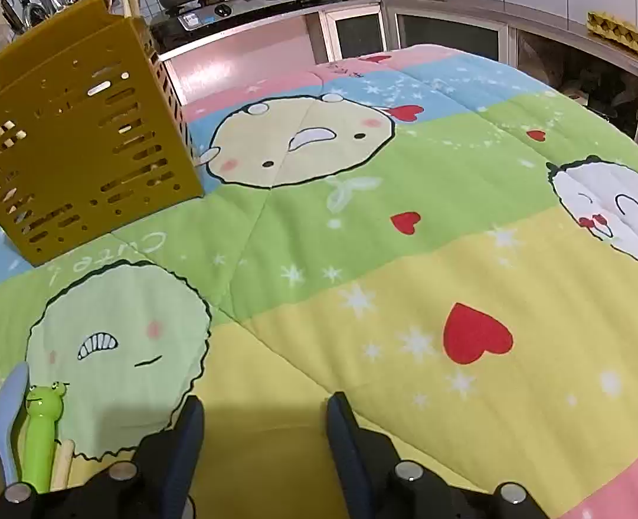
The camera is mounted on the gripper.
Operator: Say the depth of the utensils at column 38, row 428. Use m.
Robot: approx. 0.112 m
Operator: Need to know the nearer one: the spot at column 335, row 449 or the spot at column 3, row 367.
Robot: the spot at column 335, row 449
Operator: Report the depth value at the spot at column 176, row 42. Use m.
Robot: approx. 0.940 m
